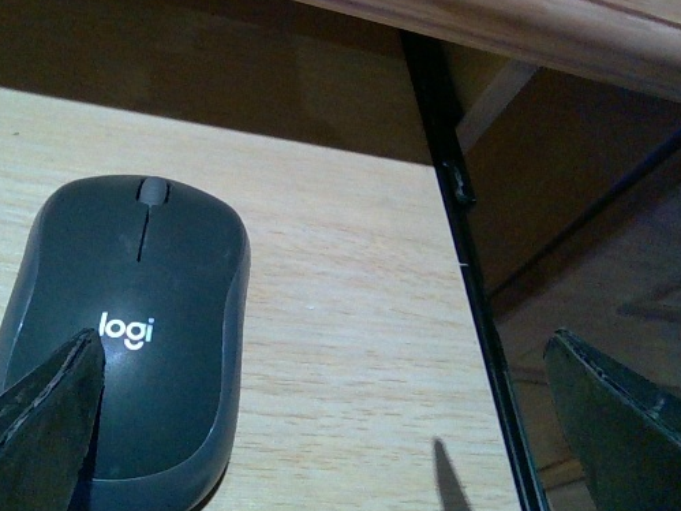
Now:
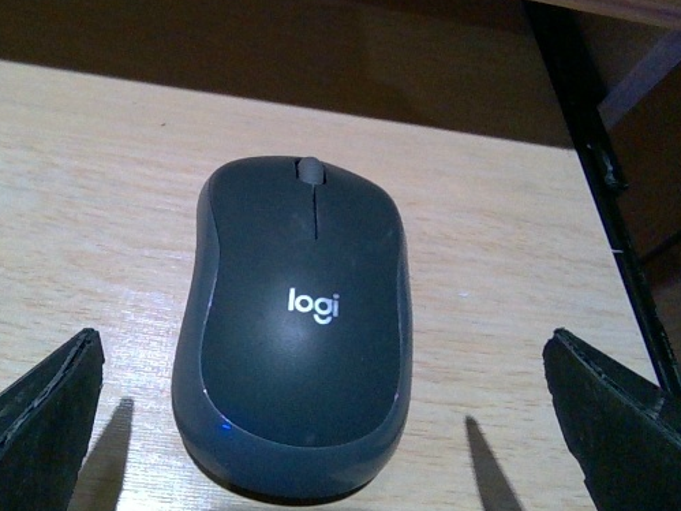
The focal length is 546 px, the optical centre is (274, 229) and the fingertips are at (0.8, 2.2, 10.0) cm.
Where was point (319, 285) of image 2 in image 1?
[134, 310]
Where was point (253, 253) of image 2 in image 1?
[69, 276]
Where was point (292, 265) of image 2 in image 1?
[108, 289]
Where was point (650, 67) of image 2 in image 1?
[497, 93]
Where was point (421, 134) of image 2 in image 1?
[285, 149]
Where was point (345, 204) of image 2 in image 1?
[180, 225]
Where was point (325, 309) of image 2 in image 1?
[137, 334]
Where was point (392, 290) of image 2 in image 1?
[217, 312]
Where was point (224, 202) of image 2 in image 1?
[52, 224]
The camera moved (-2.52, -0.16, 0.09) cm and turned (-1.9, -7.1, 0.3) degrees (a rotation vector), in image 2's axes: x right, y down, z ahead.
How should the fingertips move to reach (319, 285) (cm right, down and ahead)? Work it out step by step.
Same point in image 1: (134, 310)
Lens distortion: small
With the camera's turn undone = (134, 310) rotated by (1.9, 7.1, -0.3) degrees = (205, 290)
Shift in x = 205 - 319 = -114 px
Pixels from centre = 205 - 274 = -69 px
Depth = (focal length * move right - pixels from centre * move ahead) / shift = (546 * (-2.52) - (-69) * 0.09) / (-114) = (-1375.92 - (-6.21)) / (-114) = -1369.71 / (-114) = 12.0 cm
Right of the camera = (x - centre x) * depth / focal length = (319 - 274) * 12.0 / 546 = 1.0 cm
Down from the camera = (y - centre y) * depth / focal length = (285 - 229) * 12.0 / 546 = 1.2 cm
From the fingertips = (right, down, depth) - fingertips = (1.0, 1.2, 12.0) - (0.8, 2.2, 10.0) = (0.2, -1.0, 2.0) cm
Would closing now pinch that exact spot? no
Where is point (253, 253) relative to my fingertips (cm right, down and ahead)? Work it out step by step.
Same point in image 1: (69, 276)
Lens distortion: small
With the camera's turn undone = (69, 276) rotated by (1.9, 7.1, -0.3) degrees = (144, 257)
Shift in x = 144 - 253 = -109 px
Pixels from centre = 144 - 274 = -130 px
Depth = (focal length * move right - pixels from centre * move ahead) / shift = (546 * (-2.52) - (-130) * 0.09) / (-109) = (-1375.92 - (-11.7)) / (-109) = -1364.22 / (-109) = 12.5 cm
Right of the camera = (x - centre x) * depth / focal length = (253 - 274) * 12.5 / 546 = -0.5 cm
Down from the camera = (y - centre y) * depth / focal length = (253 - 229) * 12.5 / 546 = 0.5 cm
From the fingertips = (right, down, depth) - fingertips = (-0.5, 0.5, 12.5) - (0.8, 2.2, 10.0) = (-1.3, -1.7, 2.5) cm
Would closing now pinch that exact spot? no
